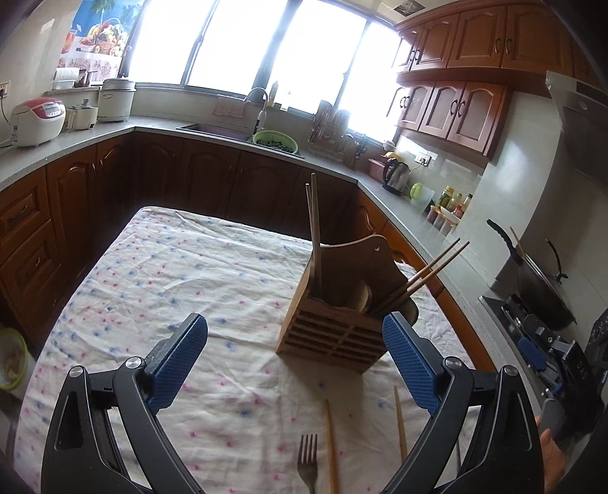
1. What is the depth value of the wooden holder @ (338,322)?
1: 0.158 m 2: 0.096 m 3: 0.428 m 4: 0.260 m
4
2. From the viewpoint of this shot, is the table @ (159,273) under 0.2 m away?
1: No 2: Yes
1
3. distance the table @ (159,273) and the wooden holder @ (338,322)
1: 0.288 m 2: 0.419 m
1
